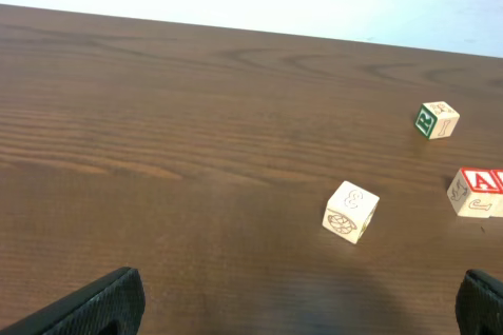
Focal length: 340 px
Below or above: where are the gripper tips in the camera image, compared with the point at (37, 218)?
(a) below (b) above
a
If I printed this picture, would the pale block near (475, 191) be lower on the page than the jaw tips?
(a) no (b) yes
a
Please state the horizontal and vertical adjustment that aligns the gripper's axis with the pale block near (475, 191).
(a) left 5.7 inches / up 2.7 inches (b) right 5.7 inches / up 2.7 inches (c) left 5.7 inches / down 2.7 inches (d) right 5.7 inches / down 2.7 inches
d
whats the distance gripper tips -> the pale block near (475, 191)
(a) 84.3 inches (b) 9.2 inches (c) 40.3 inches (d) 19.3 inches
b
